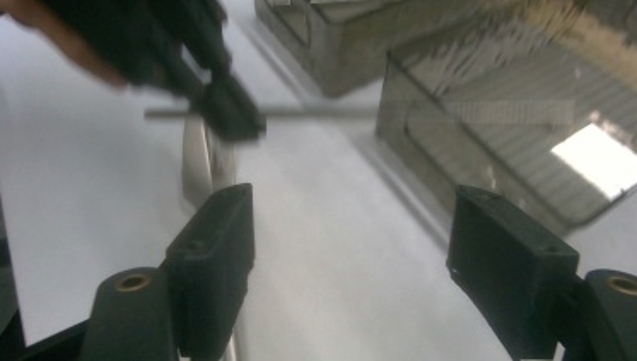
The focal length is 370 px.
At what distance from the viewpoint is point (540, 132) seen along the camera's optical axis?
0.304 metres

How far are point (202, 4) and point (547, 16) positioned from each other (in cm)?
29.7

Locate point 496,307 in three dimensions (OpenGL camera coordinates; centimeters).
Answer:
(4.0, -2.9, -8.3)

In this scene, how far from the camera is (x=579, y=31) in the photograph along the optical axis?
36.4 centimetres

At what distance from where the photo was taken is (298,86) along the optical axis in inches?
13.19

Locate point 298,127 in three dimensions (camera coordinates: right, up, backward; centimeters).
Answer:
(-1.7, 4.4, -30.9)

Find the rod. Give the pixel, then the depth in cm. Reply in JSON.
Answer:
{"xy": [320, 112], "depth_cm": 31.8}

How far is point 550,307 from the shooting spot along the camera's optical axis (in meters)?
0.071

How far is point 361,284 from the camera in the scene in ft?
0.780

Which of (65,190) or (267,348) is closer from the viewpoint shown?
(267,348)

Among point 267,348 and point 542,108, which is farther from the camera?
point 542,108

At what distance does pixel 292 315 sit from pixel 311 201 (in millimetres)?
82

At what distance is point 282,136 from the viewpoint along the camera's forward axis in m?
0.304

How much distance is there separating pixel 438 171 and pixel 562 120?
0.144 m

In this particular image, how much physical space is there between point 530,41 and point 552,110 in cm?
7.3

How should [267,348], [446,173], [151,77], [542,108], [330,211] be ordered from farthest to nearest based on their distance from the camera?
1. [542,108]
2. [330,211]
3. [446,173]
4. [267,348]
5. [151,77]

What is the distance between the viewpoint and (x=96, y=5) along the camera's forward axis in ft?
0.472

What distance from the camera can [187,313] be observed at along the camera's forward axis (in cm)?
6.9
